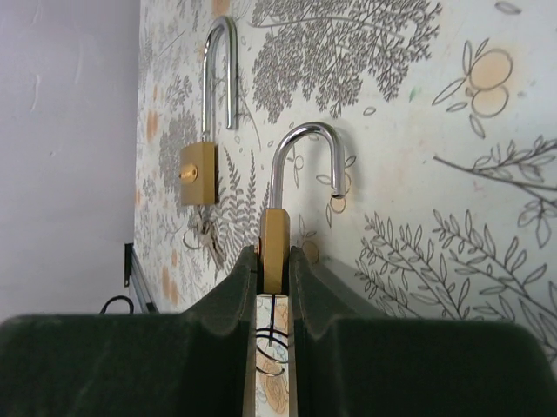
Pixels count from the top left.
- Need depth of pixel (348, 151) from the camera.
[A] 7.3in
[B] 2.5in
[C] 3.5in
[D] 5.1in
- [D] 5.1in
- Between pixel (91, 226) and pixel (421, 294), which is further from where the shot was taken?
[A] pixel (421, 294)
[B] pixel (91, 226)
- [B] pixel (91, 226)
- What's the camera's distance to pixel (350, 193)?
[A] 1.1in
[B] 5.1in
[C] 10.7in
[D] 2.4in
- [B] 5.1in
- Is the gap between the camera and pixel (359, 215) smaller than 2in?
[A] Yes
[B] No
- [B] No
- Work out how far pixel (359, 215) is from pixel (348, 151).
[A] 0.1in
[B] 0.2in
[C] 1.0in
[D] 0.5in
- [C] 1.0in
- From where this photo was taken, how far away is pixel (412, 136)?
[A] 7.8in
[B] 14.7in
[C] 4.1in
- [C] 4.1in
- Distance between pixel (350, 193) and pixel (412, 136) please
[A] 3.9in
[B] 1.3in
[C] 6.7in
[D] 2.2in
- [B] 1.3in
